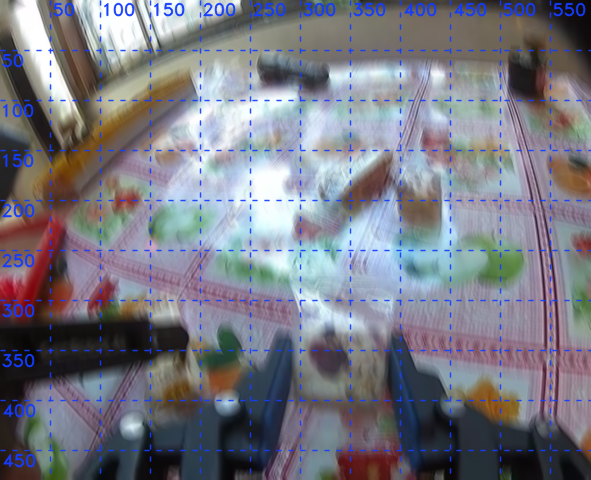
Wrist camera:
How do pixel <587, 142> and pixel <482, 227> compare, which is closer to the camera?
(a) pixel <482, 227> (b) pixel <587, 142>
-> (a)
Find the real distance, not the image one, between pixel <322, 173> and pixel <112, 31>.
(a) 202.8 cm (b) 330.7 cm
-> (a)
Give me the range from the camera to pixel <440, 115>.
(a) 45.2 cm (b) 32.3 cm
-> (b)
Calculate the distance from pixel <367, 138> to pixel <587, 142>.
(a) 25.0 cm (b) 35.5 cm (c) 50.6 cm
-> (a)
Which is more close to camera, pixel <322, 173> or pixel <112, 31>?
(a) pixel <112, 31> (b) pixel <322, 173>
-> (b)
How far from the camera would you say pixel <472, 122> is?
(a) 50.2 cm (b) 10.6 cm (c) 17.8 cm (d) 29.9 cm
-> (d)
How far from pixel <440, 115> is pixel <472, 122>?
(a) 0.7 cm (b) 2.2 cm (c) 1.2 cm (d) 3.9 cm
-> (d)
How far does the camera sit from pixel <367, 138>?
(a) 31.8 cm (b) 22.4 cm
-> (a)
